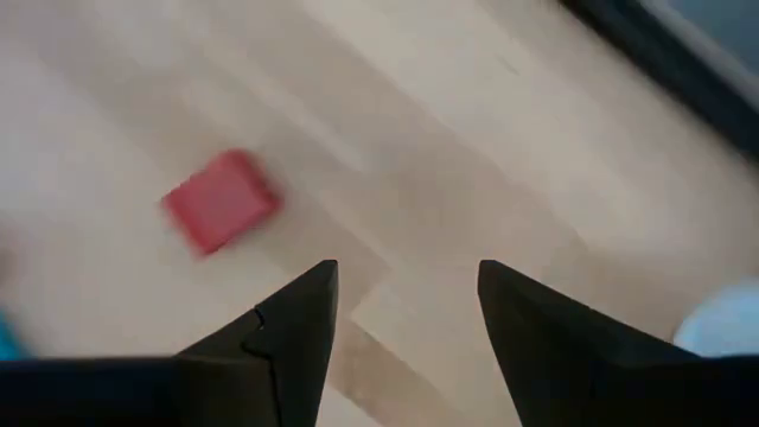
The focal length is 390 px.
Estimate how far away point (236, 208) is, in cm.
23.7
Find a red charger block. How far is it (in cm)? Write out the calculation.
Pixel: (222, 202)
Edges: (183, 230), (262, 172)
Size in the image = sqrt((262 - 183)^2 + (230 - 172)^2) = 98 px
Real size: about 6.1 cm
Distance from the camera = focal length * real size / size in the image = 390 * 6.1 / 98 = 24.3 cm
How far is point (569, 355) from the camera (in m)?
0.065
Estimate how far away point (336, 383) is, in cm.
27.7
